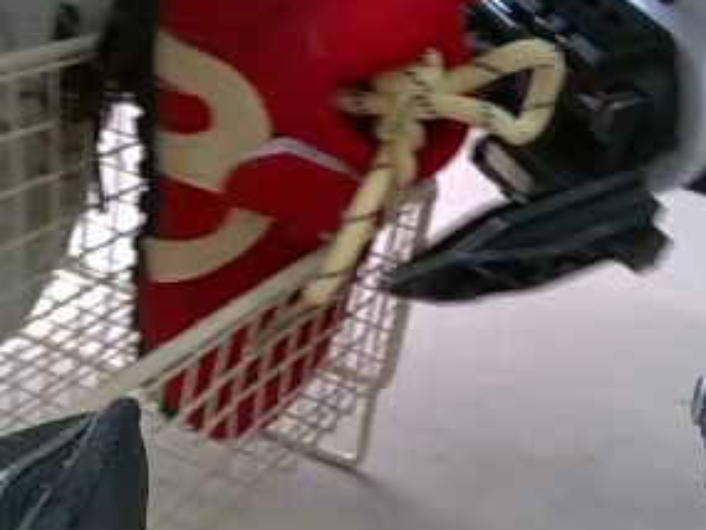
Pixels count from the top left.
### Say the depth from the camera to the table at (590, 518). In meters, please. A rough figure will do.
0.34

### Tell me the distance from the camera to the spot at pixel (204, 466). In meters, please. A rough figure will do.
0.33

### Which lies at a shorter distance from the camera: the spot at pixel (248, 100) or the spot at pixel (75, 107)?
spot at pixel (248, 100)

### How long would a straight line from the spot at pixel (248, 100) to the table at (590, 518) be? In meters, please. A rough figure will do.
0.21

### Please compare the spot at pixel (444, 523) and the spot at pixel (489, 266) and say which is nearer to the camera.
spot at pixel (489, 266)

